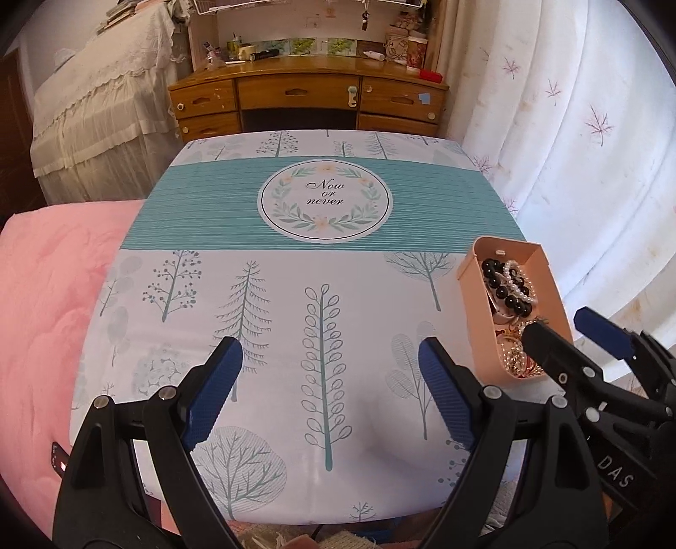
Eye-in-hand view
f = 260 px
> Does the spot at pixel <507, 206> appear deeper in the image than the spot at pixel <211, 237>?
Yes.
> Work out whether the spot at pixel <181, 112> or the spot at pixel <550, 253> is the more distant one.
The spot at pixel <181, 112>.
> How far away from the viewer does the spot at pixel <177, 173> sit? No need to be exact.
428 mm.
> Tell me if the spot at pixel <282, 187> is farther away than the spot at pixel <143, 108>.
No.
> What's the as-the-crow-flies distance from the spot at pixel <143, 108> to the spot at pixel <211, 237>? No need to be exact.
1066 mm.
